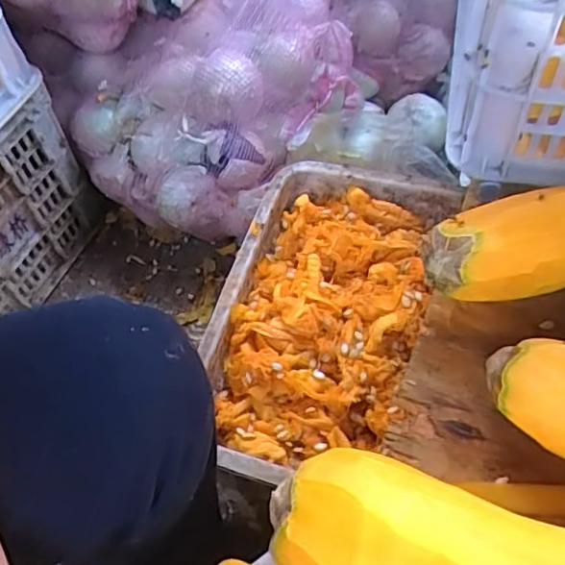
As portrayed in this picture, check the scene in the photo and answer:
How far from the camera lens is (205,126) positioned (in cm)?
86.1

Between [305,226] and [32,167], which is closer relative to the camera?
[305,226]

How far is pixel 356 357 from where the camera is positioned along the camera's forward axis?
1.832 ft

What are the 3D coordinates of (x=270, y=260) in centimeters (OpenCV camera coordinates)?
(-1.4, -2.5, 67.9)

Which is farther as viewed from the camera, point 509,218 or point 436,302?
point 436,302

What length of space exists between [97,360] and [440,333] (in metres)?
0.27

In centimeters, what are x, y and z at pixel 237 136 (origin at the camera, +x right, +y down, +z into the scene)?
(-6.4, -20.9, 83.6)

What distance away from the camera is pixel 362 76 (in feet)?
3.82

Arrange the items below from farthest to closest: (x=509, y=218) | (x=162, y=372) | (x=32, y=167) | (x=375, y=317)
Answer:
(x=32, y=167) → (x=375, y=317) → (x=509, y=218) → (x=162, y=372)

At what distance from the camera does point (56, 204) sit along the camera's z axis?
914 mm

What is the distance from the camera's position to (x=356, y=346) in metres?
0.56

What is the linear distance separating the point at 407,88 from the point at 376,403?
0.85 m

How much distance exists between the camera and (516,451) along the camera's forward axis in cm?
41.3

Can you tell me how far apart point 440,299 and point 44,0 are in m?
0.65

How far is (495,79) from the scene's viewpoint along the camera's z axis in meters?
0.47

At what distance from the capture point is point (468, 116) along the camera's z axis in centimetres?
53.7

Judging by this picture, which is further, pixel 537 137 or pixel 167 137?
pixel 167 137

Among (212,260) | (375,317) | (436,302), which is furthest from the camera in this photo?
(212,260)

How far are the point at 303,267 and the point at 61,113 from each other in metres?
0.54

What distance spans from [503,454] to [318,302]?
227mm

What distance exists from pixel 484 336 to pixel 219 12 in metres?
0.77

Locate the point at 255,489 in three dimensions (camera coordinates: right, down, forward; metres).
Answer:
(-0.027, 0.204, 0.575)

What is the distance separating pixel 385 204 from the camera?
679 millimetres
